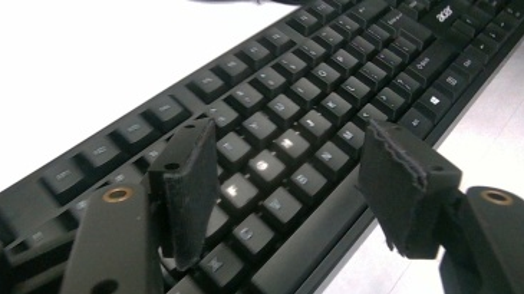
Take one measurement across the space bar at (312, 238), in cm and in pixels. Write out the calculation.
Actual size ≈ 1.6 cm
Endpoints: (301, 227), (327, 252)
Size in the image = √((327 - 301)² + (252 - 227)²) = 36 px
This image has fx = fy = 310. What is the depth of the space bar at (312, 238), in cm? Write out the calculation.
Depth = focal length × actual size / size in the image = 310 × 1.6 / 36 = 13.8 cm
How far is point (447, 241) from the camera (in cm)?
7.9
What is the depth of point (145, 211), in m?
0.07
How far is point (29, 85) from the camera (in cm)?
18.8
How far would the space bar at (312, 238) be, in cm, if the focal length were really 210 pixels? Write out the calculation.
Depth = focal length × actual size / size in the image = 210 × 1.6 / 36 = 9.3 cm
